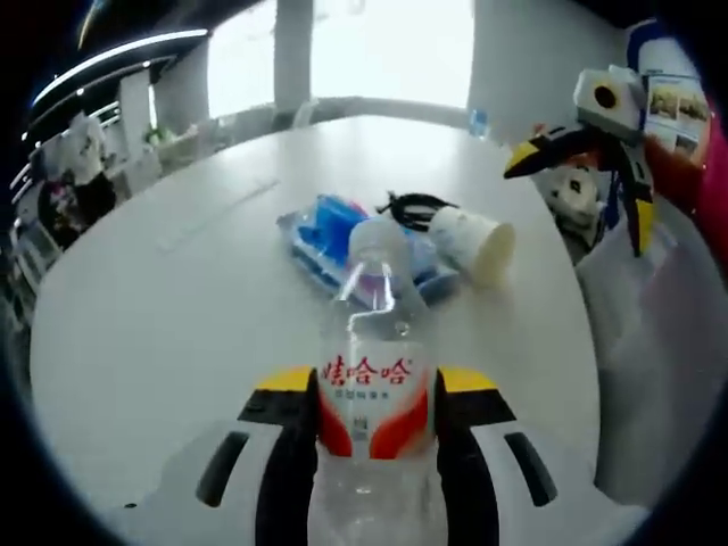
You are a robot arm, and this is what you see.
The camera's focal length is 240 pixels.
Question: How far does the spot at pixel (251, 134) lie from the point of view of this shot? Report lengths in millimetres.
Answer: 2008 millimetres from the camera.

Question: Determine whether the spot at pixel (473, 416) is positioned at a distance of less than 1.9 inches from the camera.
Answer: no

